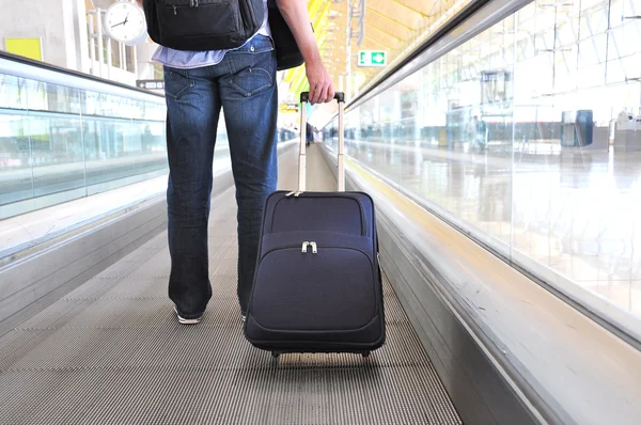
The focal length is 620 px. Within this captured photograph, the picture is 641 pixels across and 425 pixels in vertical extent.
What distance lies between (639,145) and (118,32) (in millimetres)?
13013

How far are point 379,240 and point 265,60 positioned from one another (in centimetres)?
158

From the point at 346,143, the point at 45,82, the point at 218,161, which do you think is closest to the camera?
the point at 45,82

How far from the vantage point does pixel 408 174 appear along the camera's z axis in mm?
4531

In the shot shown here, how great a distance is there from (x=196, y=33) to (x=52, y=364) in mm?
1221

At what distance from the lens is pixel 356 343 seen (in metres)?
1.87

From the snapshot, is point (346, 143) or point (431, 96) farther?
point (346, 143)

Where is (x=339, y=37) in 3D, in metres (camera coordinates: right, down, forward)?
(1.56, -14.57, 51.50)

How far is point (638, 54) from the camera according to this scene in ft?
3.92

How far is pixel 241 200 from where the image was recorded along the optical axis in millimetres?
2479

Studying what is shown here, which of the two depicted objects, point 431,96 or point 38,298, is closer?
point 38,298

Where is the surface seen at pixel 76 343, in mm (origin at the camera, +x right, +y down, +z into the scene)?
(-902, 484, 2281)

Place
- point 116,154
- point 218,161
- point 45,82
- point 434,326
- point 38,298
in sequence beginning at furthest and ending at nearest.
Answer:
point 218,161 > point 116,154 > point 45,82 > point 38,298 > point 434,326

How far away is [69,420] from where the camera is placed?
1.66m

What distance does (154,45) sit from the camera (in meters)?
21.2

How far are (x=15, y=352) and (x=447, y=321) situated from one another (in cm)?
150

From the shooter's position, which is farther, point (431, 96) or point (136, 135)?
point (136, 135)

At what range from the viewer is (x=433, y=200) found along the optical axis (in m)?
3.46

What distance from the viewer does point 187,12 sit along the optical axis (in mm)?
2102

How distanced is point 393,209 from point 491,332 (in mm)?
2265

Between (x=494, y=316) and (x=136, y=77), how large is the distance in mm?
20318

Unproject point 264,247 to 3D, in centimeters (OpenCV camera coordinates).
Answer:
(-18, 11, 199)

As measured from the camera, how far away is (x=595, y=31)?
1.42 meters
